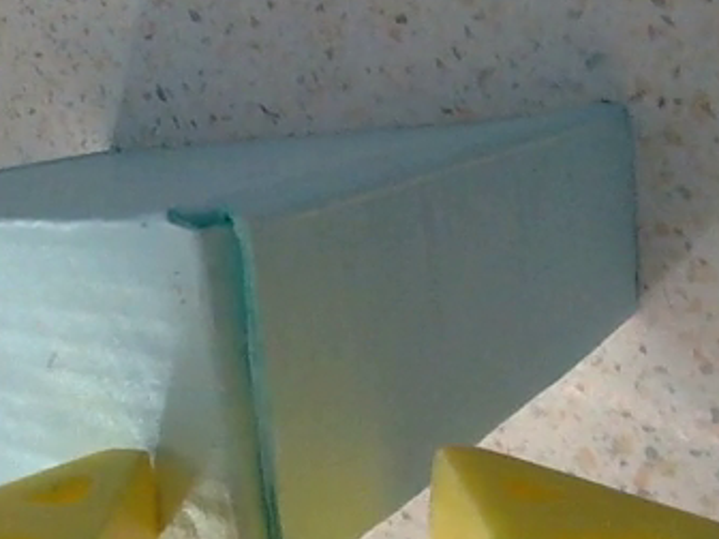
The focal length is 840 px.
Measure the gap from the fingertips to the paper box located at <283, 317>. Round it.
1 in.
